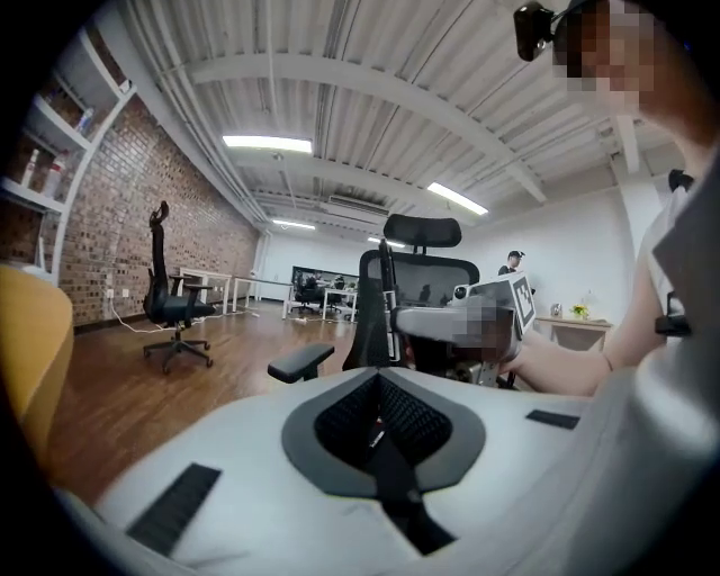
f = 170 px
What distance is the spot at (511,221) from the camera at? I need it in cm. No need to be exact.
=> 268
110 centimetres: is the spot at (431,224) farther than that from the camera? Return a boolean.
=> false
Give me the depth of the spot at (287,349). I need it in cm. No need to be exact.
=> 183
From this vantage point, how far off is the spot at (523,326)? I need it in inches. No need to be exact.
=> 6
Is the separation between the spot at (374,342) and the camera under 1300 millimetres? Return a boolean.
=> true
